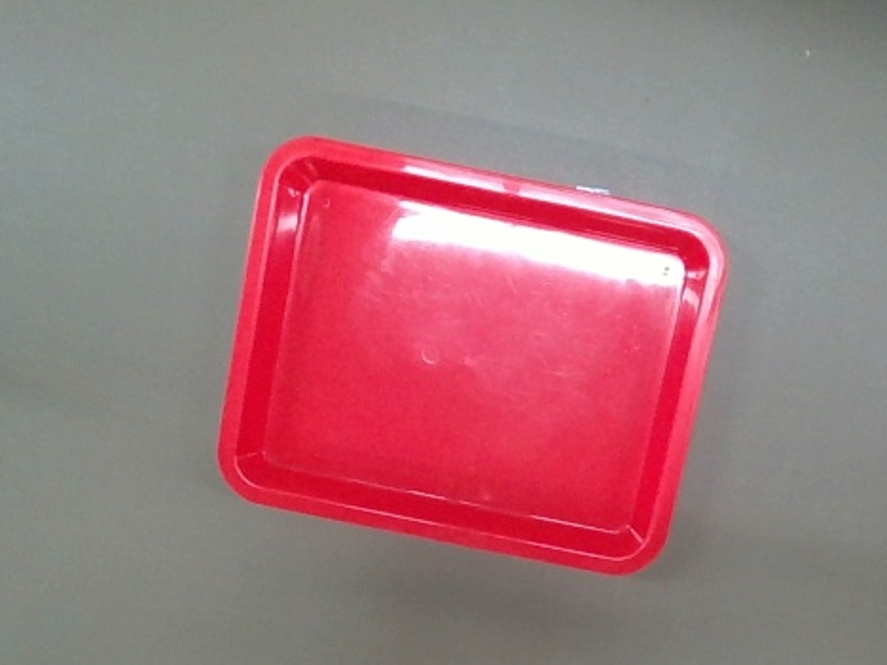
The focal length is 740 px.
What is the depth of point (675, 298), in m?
0.537
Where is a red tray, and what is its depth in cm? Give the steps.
Location: (243, 470)
Opposite edges: (239, 311), (698, 403)
Apparent size = √((698 - 239)² + (403 - 311)²) = 468 px
Actual size ≈ 32.8 cm
Depth = focal length · actual size / apparent size = 740 · 32.8 / 468 = 51.9 cm
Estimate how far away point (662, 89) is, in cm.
52.2
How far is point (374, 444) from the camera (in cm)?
55.4
